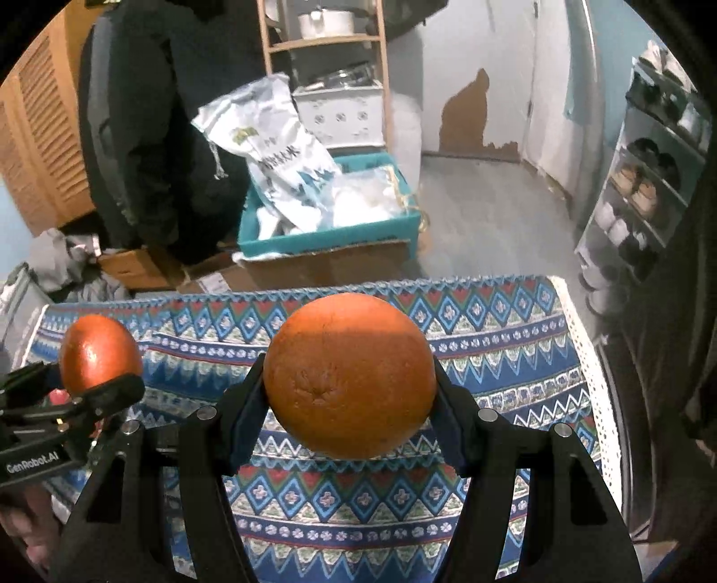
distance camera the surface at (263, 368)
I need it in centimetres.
9.7 cm
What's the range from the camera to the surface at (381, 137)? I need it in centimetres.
65.2 cm
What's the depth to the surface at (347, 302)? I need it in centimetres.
9.7 cm
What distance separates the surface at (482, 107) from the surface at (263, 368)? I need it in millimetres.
1750 mm
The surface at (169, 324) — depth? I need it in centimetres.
33.6 cm
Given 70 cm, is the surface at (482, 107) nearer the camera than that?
no
